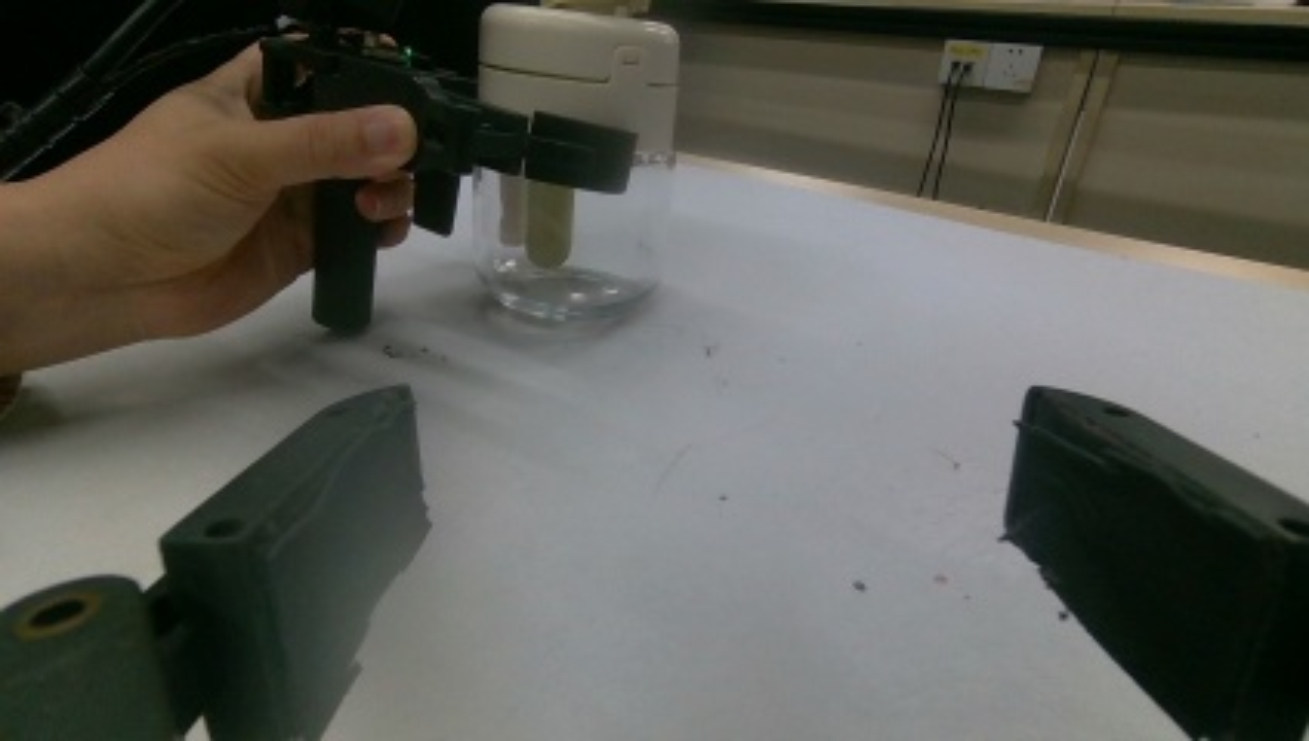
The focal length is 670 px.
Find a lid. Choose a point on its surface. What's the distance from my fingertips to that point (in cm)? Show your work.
Where the fingertips would meet: at (705, 421), depth ≈ 11.2 cm
Lid: at (547, 41), depth ≈ 23.5 cm
Ahead = object depth - fingertip depth = 23.5 - 11.2 = 12.3 cm
Right of the fingertips ≈ -4.6 cm
Down from the fingertips ≈ -12.5 cm
Total distance = √(ahead² + right² + down²) = √(12.3² + (-4.6)² + (-12.5)²) = 18.1 cm
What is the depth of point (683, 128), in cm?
163.7
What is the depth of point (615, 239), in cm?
27.5
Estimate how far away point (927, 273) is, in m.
0.344
